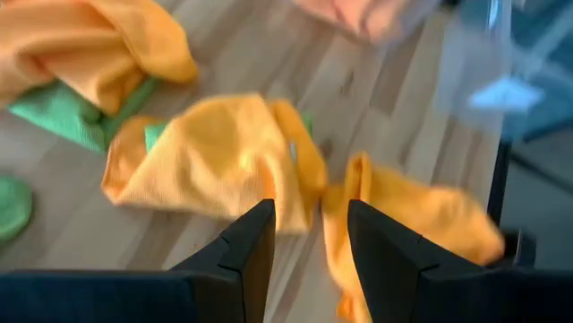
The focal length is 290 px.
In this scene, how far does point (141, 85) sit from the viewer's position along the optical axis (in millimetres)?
356

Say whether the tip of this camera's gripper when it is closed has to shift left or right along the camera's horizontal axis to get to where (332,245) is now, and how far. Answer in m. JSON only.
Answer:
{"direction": "right", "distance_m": 0.042}

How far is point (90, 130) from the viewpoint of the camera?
313 millimetres

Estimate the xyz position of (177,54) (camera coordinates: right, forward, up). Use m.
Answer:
(-0.137, 0.358, 0.136)

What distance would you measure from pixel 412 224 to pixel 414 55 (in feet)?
0.979

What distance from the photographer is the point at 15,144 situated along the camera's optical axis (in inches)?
12.57

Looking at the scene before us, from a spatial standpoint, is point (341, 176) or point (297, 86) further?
point (297, 86)

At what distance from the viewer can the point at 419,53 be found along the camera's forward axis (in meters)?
0.494

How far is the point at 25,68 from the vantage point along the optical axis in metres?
0.277

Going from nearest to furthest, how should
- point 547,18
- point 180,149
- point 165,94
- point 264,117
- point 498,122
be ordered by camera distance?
1. point 180,149
2. point 264,117
3. point 165,94
4. point 498,122
5. point 547,18

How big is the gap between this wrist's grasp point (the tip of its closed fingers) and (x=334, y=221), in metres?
0.251

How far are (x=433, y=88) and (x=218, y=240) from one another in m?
0.499

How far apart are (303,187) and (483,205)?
0.961 feet

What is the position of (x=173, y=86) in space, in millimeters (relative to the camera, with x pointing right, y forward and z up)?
(-152, 381, 102)

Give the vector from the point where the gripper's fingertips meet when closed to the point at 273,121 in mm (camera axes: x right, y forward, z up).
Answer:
(-27, 219, 67)

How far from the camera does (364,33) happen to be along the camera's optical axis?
18.39 inches

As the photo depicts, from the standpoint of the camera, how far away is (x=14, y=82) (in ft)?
0.920

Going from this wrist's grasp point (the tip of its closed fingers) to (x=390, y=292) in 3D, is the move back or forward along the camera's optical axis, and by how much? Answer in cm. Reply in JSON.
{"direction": "back", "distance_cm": 3.7}

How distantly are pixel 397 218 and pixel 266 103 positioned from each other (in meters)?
0.215

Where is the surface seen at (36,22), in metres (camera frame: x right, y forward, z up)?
(-0.261, 0.297, 0.146)

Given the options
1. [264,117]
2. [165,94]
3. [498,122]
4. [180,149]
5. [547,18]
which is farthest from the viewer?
[547,18]

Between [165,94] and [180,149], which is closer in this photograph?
[180,149]

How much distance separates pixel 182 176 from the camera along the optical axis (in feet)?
0.981

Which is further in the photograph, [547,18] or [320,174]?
[547,18]

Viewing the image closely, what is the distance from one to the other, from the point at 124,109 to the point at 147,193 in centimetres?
11.4

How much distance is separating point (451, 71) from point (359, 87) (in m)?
0.148

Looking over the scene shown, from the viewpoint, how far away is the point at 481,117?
0.428 m
